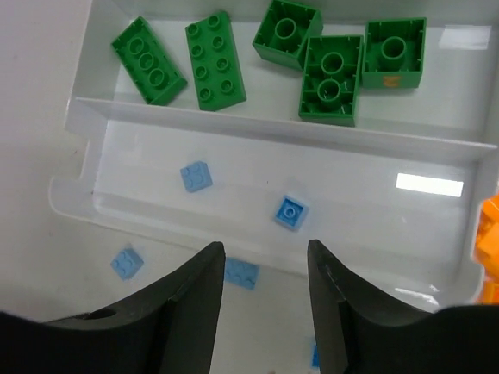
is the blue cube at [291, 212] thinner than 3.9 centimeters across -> yes
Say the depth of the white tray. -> roughly 19.4 centimeters
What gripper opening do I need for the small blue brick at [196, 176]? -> roughly 1.8 centimeters
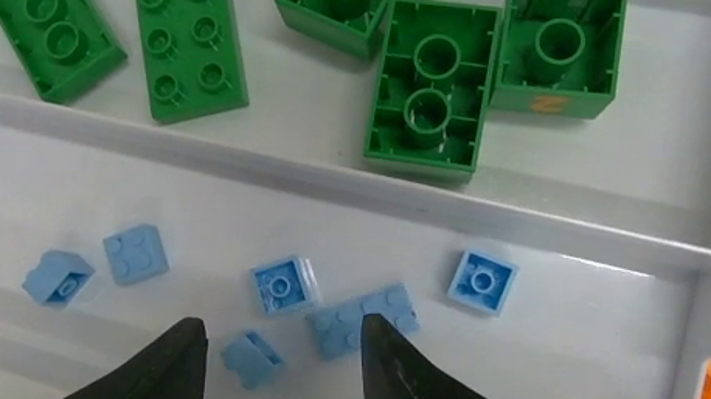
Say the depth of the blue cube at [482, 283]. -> roughly 18.0 centimeters
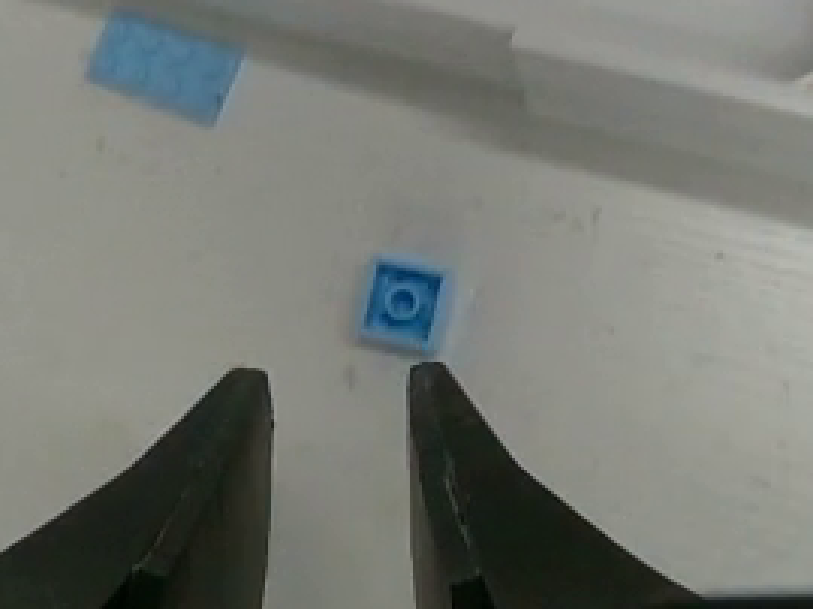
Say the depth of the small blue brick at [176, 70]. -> roughly 25.3 centimeters
